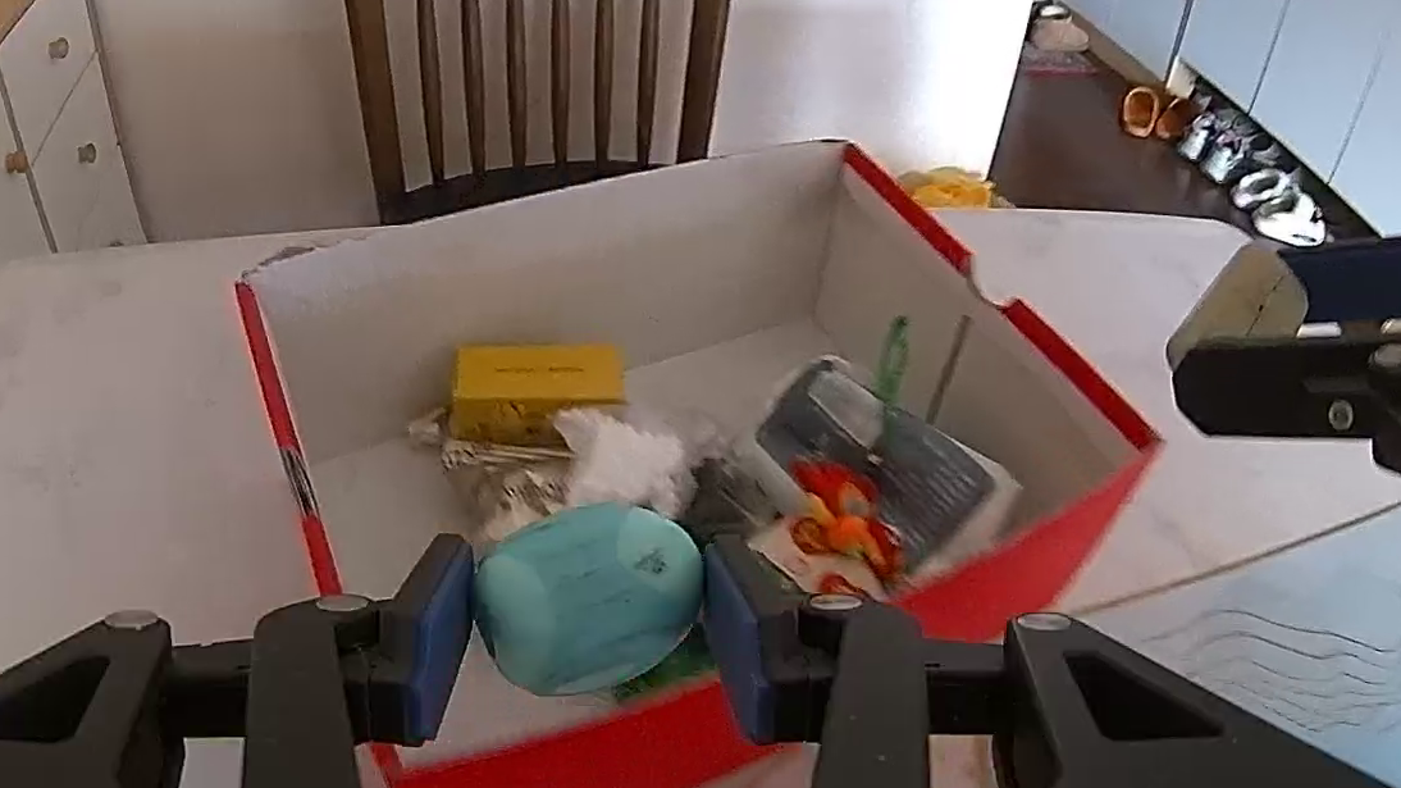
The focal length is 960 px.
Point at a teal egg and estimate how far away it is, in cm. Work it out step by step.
Location: (585, 599)
Opposite edges: (484, 640), (699, 554)
Size in the image = √((699 - 484)² + (640 - 554)²) = 232 px
True size ≈ 3.4 cm
Distance = focal length · true size / size in the image = 960 · 3.4 / 232 = 14.1 cm
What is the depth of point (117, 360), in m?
0.46
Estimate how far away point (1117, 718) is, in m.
0.08
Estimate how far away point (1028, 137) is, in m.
2.27
